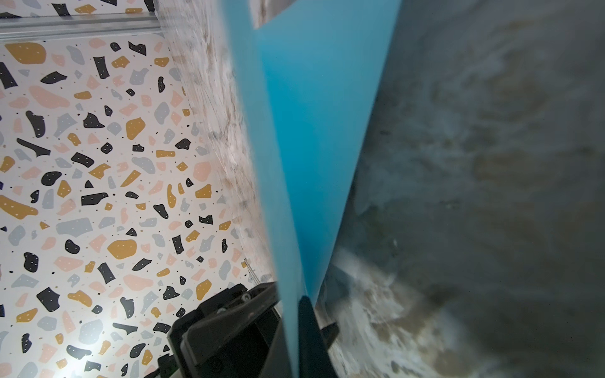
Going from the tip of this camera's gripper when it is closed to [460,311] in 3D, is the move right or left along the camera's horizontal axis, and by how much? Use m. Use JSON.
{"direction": "right", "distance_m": 0.051}

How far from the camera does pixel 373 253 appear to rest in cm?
9.4

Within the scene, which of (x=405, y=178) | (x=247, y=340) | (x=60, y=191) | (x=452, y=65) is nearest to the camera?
(x=452, y=65)

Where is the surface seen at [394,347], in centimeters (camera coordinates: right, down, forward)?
(4.7, 7.3, 10.4)

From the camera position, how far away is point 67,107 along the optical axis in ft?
1.796

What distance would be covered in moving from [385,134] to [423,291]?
0.054 m

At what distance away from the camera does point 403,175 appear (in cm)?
6.7

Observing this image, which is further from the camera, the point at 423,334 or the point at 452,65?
the point at 423,334

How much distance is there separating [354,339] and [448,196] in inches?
5.03

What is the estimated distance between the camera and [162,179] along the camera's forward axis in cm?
63.6

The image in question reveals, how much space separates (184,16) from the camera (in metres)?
0.271

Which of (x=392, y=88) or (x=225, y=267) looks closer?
(x=392, y=88)

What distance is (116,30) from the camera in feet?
1.868

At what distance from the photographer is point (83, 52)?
55.3 cm

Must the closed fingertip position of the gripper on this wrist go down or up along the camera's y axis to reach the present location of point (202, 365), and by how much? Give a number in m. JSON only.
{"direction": "down", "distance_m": 0.053}

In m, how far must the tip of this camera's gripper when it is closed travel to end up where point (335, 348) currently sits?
0.127

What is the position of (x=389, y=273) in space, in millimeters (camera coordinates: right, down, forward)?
(38, 34, 89)

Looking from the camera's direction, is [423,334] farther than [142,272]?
No

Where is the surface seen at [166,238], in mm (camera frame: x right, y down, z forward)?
(-401, 147, 643)

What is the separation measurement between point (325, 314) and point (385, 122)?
0.163m

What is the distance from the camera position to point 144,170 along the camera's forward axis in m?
0.618

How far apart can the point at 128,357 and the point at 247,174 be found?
731 millimetres

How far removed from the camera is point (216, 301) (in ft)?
0.594

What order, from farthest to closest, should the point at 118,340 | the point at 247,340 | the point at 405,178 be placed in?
the point at 118,340
the point at 247,340
the point at 405,178

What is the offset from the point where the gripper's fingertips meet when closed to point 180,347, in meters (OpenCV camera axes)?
(-0.078, 0.050, 0.048)
